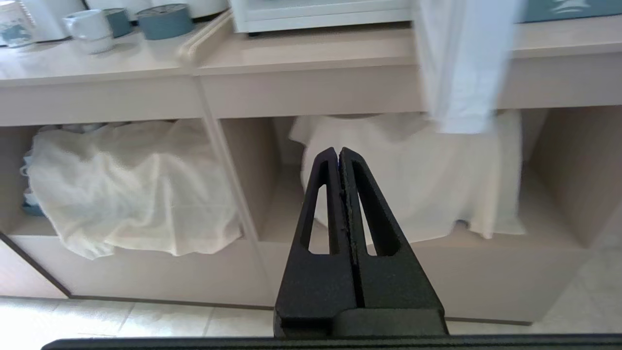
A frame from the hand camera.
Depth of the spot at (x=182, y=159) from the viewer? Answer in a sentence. I'd say 85.0 centimeters.
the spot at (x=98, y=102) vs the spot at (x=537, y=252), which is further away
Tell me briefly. The spot at (x=537, y=252).
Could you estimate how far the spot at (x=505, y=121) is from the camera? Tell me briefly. 67.2 centimeters or so.
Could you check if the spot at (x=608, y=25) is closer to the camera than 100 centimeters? Yes
